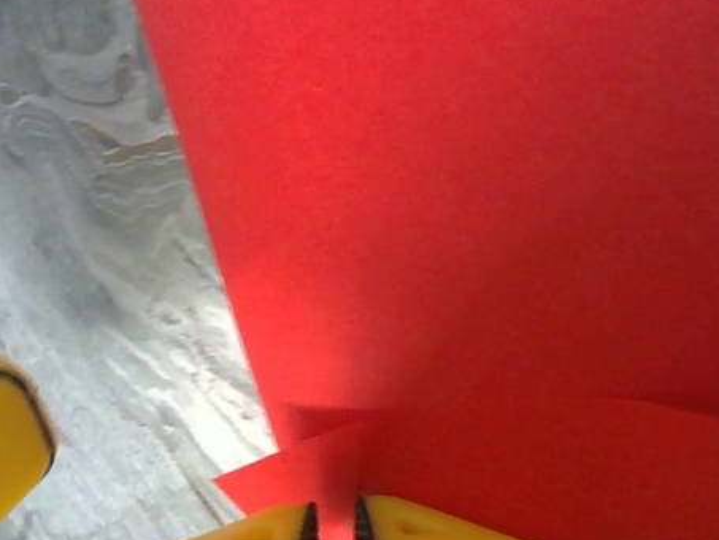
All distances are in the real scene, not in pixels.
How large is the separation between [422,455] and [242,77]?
0.191ft

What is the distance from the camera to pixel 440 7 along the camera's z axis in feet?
0.214

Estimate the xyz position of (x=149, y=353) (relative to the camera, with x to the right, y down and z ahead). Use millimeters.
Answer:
(-47, 19, 135)

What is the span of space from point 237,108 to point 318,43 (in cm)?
1.9

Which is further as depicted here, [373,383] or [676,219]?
[373,383]

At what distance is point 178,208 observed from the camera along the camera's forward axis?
112 mm

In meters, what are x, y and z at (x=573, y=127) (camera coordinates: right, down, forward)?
(0.020, -0.013, 0.059)

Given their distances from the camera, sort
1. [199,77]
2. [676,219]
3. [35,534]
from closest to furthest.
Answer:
[676,219] → [199,77] → [35,534]

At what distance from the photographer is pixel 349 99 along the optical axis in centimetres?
7.6

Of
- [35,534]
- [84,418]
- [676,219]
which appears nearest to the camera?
[676,219]

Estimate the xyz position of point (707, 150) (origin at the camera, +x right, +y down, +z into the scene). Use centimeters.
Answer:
(2.8, -1.0, 5.2)

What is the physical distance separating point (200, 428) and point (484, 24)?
0.097 meters

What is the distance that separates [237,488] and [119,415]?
59 mm

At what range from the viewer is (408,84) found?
0.230ft

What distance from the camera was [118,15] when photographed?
11.1cm

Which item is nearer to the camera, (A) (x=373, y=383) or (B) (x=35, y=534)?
(A) (x=373, y=383)

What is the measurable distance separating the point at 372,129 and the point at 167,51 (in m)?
0.046

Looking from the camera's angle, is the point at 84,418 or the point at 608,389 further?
the point at 84,418

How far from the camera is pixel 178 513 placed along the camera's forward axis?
147 mm

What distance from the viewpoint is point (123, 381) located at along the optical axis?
15.0 centimetres

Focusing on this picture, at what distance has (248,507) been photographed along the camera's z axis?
0.362 feet

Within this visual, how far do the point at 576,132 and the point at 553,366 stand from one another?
0.024 meters

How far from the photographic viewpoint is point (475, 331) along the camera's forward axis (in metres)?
0.072
